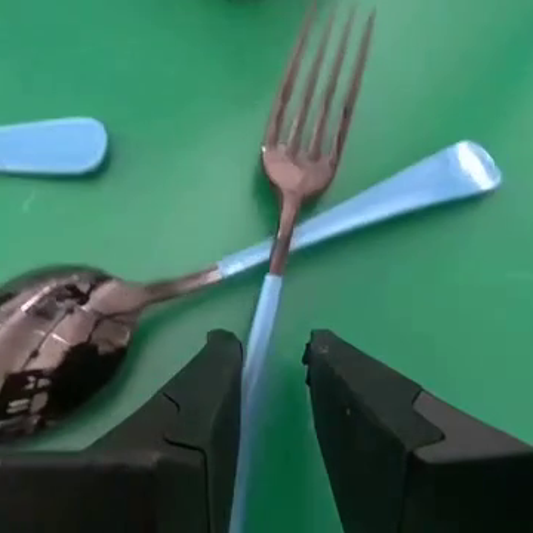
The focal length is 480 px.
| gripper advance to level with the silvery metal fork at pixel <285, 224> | 2 centimeters |
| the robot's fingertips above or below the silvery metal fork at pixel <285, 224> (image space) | below |
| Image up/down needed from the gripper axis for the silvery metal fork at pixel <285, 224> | up |
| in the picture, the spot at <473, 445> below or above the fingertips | below |
